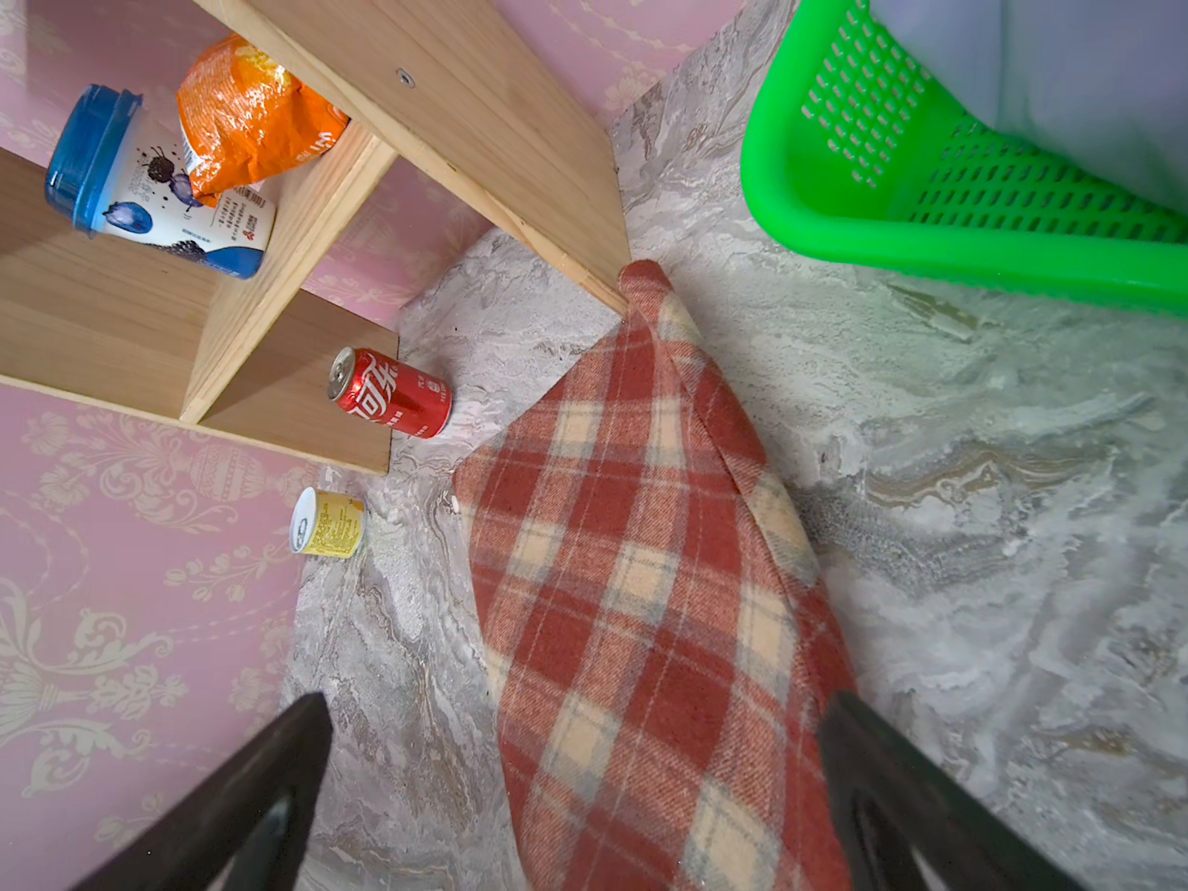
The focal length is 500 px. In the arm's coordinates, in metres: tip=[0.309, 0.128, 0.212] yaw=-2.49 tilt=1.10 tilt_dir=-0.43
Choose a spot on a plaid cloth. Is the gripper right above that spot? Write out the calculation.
Plaid cloth: pixel (667, 660)
Where the gripper would land: (872, 705)
Gap right in the picture ~ -0.097 m
Gap up in the picture ~ 0.019 m
Picture right, in the arm's axes = (cos(yaw), sin(yaw)) = (cos(-2.49), sin(-2.49)) = (-0.795, -0.606)
Picture up, in the arm's axes = (-sin(yaw), cos(yaw)) = (0.606, -0.795)
Move = gap right * picture right + gap up * picture up = -0.097 * (-0.795, -0.606) + 0.019 * (0.606, -0.795) = (0.089, 0.044) m
Goal = tip + move = (0.309, 0.128) + (0.089, 0.044) = (0.398, 0.172) m
Distance to move = sqrt(0.089**2 + 0.044**2) = 0.099 m
Lined up (within 0.02 m)? 0.099 >= 0.02, so no
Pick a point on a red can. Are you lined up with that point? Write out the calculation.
Red can: pixel (381, 387)
Where the gripper would land: (872, 705)
Gap right in the picture ~ -0.353 m
Gap up in the picture ~ 0.254 m
Picture right, in the arm's axes = (cos(yaw), sin(yaw)) = (cos(-2.49), sin(-2.49)) = (-0.795, -0.606)
Picture up, in the arm's axes = (-sin(yaw), cos(yaw)) = (0.606, -0.795)
Move = gap right * picture right + gap up * picture up = -0.353 * (-0.795, -0.606) + 0.254 * (0.606, -0.795) = (0.435, 0.012) m
Goal = tip + move = (0.309, 0.128) + (0.435, 0.012) = (0.744, 0.140) m
Distance to move = sqrt(0.435**2 + 0.012**2) = 0.435 m
Lined up (within 0.02 m)? 0.435 >= 0.02, so no
